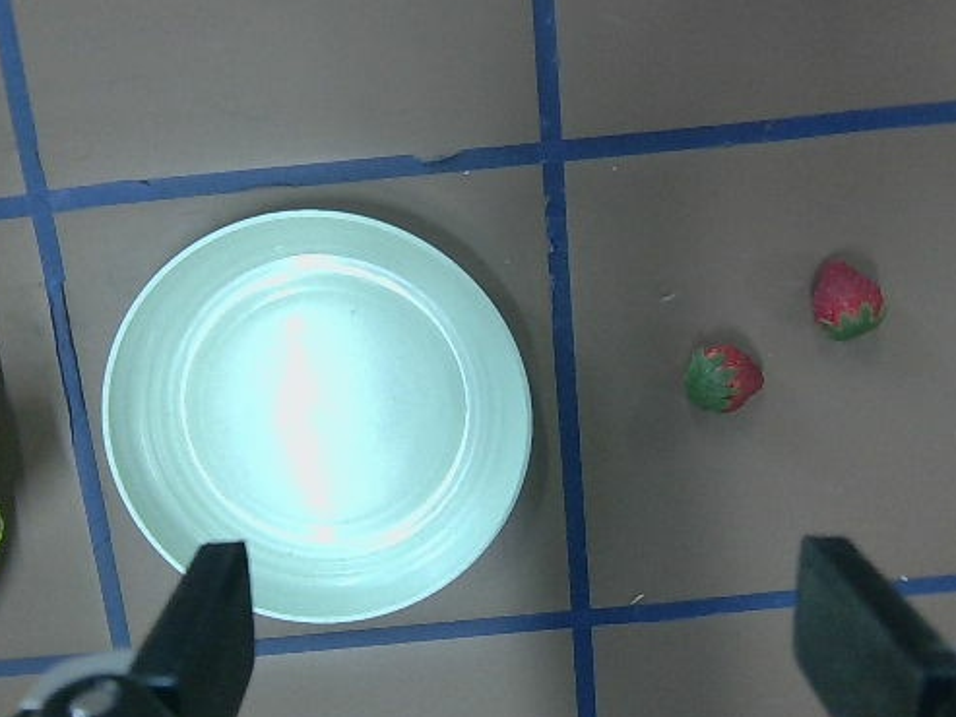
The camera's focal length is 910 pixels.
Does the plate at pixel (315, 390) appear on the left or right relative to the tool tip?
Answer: For the plate at pixel (315, 390), it's left.
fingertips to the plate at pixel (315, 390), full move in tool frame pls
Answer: Go 8.6 cm to the left, 4.3 cm down and 27.0 cm forward.
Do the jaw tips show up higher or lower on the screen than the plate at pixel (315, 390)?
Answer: In the picture, the jaw tips appear lower than the plate at pixel (315, 390).
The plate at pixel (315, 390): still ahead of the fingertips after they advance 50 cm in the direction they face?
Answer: no
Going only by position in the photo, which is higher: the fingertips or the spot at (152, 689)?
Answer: The fingertips are higher in the photo.
